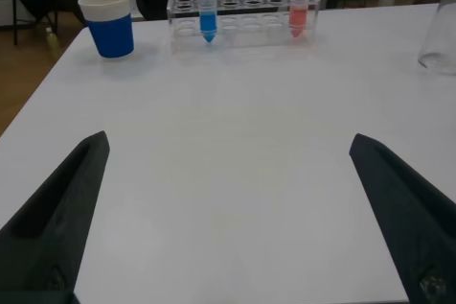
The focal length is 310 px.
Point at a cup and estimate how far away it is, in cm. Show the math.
Location: (105, 6)
Edge pixels: (88, 26), (131, 23)
Size in pixels = sqrt((131 - 88)^2 + (26 - 23)^2) = 43 px
Real size: about 6.5 cm
Depth = focal length * real size / size in pixels = 310 * 6.5 / 43 = 46.9 cm
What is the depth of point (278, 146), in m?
0.34
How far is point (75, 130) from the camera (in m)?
0.37
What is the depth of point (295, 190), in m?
0.29
